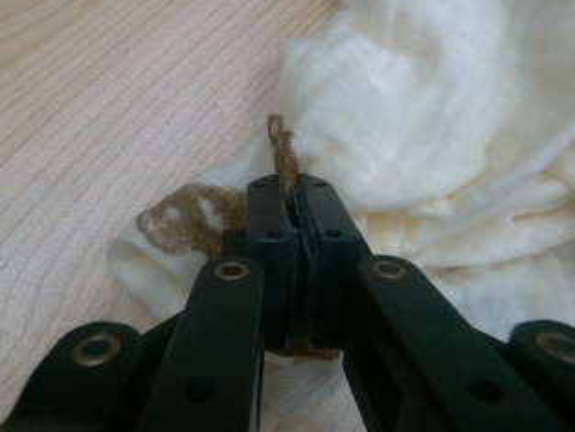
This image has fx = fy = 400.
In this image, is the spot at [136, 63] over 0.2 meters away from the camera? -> nope
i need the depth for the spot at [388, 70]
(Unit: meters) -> 0.097
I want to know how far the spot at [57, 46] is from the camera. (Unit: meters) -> 0.117
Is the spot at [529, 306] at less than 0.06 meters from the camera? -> nope
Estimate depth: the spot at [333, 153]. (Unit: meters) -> 0.090
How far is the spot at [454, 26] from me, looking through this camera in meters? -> 0.094
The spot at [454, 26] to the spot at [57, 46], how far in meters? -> 0.112
